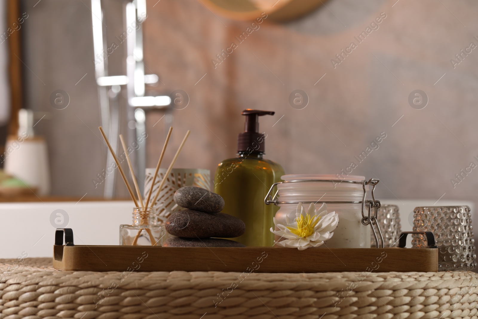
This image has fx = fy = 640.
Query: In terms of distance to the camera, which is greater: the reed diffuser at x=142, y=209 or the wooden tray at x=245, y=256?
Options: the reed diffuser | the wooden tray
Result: the reed diffuser
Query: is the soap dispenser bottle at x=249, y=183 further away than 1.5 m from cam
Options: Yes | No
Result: No
